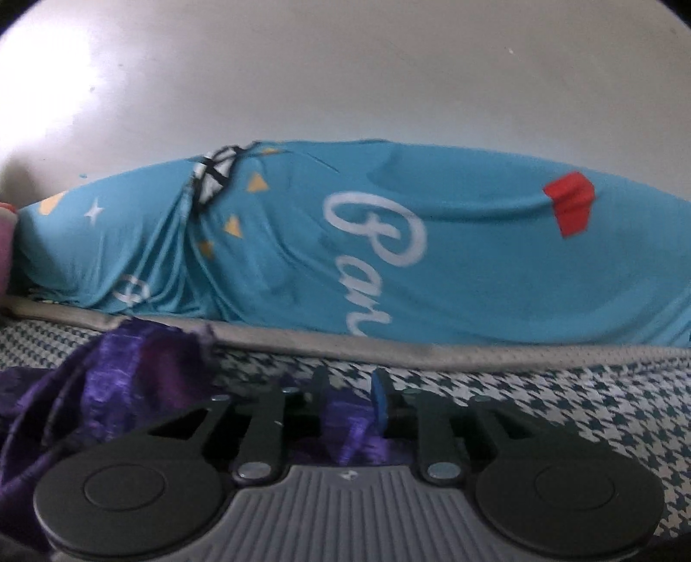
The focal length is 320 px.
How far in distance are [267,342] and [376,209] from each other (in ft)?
0.485

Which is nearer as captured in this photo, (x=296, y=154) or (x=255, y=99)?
(x=296, y=154)

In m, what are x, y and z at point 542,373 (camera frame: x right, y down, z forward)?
(0.165, 0.063, 0.233)

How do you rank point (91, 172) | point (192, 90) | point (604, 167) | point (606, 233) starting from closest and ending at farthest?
point (606, 233)
point (604, 167)
point (192, 90)
point (91, 172)

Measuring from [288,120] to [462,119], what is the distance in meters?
0.189

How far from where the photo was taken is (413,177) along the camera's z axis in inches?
9.59

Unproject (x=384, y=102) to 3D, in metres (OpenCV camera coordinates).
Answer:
(0.037, -0.205, 0.290)

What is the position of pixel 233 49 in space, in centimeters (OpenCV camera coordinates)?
(-13.6, -29.3, 27.5)

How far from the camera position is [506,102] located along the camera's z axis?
0.262 metres

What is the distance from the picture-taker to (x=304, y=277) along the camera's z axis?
0.275 metres

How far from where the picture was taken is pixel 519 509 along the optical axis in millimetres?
41

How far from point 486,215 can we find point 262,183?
0.631ft

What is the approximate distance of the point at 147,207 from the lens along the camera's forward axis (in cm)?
29.4

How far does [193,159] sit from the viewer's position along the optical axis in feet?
0.956

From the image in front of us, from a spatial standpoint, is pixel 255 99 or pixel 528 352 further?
pixel 255 99

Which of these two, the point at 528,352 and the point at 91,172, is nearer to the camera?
the point at 528,352

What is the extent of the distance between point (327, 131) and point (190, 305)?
9.25 inches

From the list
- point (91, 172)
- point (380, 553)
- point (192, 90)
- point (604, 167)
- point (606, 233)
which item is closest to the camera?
point (380, 553)

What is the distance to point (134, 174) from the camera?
308 millimetres

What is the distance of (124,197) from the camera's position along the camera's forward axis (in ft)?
0.989

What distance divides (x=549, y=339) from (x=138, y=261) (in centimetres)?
42.8

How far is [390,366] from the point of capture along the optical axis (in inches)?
10.17

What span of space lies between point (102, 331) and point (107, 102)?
0.349 m
